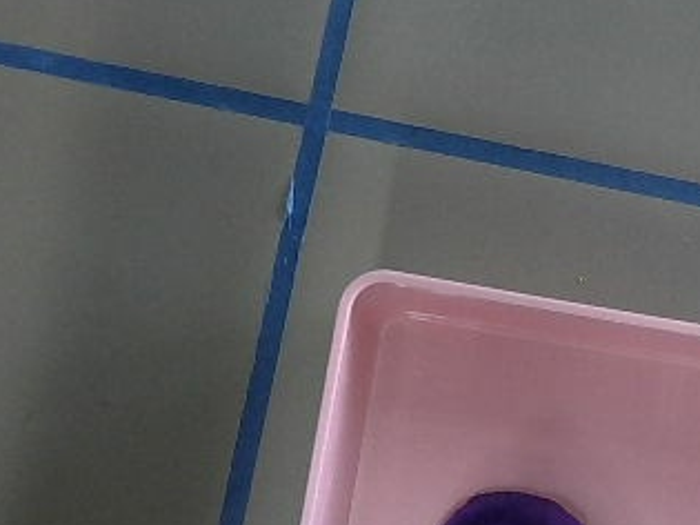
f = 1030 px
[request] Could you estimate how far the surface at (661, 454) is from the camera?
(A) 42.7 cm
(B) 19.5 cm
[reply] A
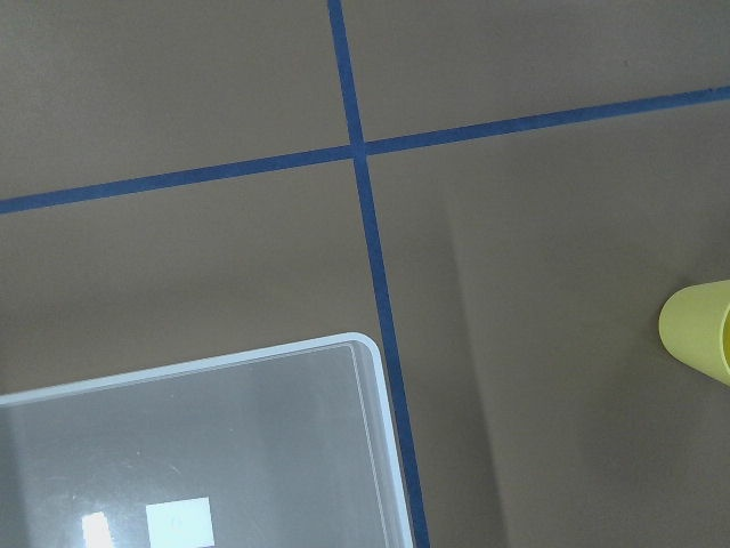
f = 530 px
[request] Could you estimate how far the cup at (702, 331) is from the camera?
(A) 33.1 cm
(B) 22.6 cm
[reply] A
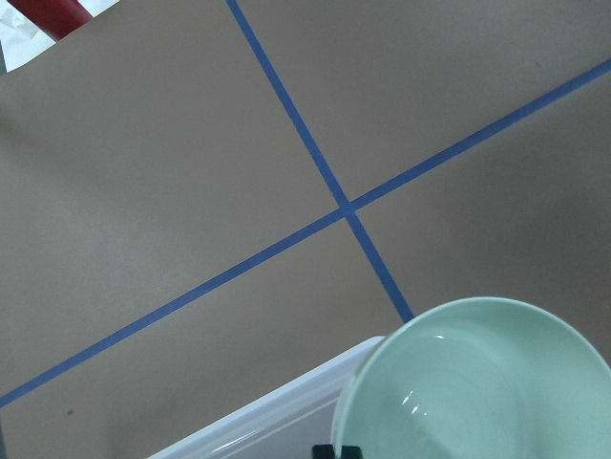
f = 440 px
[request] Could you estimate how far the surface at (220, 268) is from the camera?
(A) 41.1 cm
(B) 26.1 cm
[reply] A
